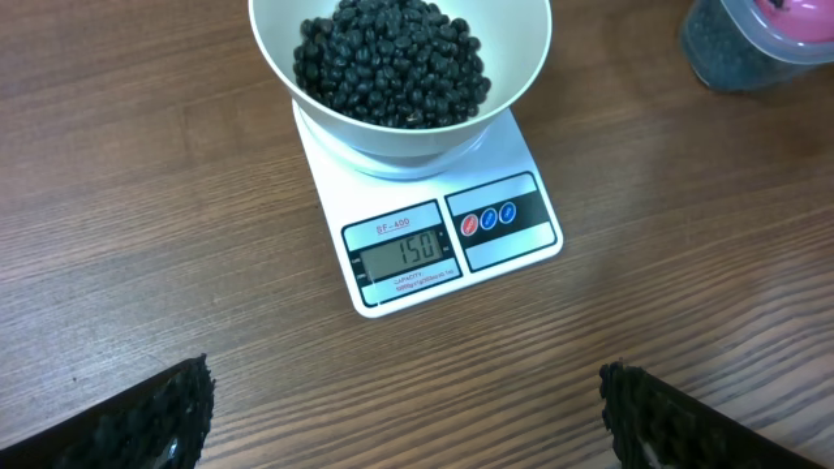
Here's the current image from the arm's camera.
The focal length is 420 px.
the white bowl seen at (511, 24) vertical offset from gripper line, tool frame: Up 0.075 m.
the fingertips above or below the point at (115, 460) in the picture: Above.
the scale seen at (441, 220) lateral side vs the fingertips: Right.
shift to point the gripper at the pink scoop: Right 0.265 m, up 0.078 m.
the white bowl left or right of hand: Right.
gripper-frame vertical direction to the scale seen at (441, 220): Down.
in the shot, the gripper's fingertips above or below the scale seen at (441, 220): Below.
